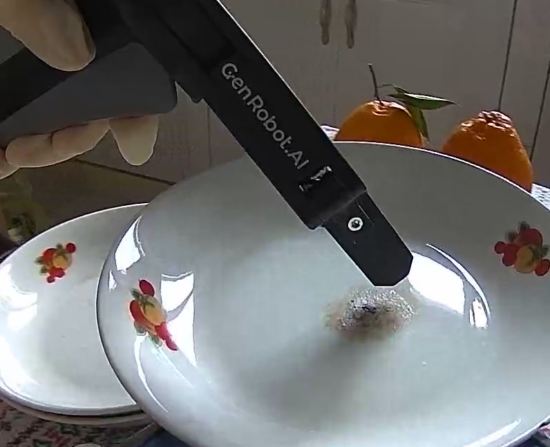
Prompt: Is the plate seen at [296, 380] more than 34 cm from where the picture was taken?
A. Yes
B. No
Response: B. No

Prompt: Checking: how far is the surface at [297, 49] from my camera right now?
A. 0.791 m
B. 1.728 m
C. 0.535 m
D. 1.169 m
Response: D. 1.169 m

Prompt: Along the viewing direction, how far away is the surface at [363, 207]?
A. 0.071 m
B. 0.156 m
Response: B. 0.156 m

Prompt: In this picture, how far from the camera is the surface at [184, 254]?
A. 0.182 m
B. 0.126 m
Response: A. 0.182 m

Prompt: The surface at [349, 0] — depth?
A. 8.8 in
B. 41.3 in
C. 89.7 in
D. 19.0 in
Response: B. 41.3 in

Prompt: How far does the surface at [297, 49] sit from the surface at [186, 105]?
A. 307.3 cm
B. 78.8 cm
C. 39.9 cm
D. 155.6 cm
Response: C. 39.9 cm

